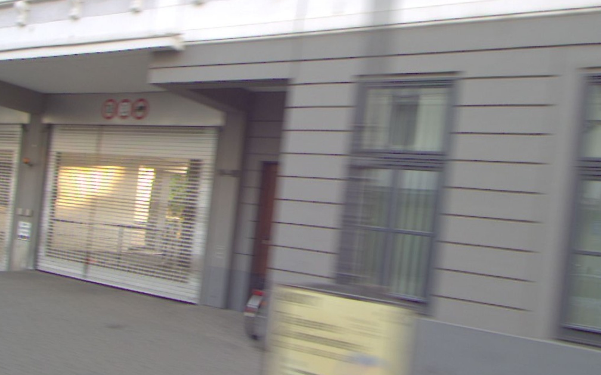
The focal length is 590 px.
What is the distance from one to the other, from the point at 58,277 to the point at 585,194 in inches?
398

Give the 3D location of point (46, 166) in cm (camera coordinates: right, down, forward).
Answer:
(-545, -43, 1269)

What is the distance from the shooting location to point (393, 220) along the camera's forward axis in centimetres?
652

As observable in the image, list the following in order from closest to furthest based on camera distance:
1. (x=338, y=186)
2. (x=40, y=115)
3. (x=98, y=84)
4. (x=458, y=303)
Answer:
(x=458, y=303), (x=338, y=186), (x=98, y=84), (x=40, y=115)

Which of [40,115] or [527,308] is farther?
[40,115]

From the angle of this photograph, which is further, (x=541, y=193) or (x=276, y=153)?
(x=276, y=153)

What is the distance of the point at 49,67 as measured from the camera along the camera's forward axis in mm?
10208

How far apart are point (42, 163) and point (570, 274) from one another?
10.8m

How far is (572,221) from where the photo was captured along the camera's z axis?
5.58m

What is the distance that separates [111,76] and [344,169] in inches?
209

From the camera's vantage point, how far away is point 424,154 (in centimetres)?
709

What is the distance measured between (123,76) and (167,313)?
13.1ft

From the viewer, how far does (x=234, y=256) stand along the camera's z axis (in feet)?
32.8

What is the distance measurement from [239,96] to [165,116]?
1.83m

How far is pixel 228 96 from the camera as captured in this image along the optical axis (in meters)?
9.63

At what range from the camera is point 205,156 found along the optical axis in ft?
34.3

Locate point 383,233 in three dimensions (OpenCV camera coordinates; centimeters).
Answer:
(95, 51, 669)

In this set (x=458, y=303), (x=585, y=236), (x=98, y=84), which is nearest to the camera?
(x=585, y=236)

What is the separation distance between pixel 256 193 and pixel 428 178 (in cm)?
372

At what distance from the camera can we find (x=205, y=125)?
1048 centimetres

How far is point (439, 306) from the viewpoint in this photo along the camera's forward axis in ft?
20.1

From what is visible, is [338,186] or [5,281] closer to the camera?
[338,186]

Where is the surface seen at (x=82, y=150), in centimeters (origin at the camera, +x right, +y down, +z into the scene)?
(-446, -71, 1212)
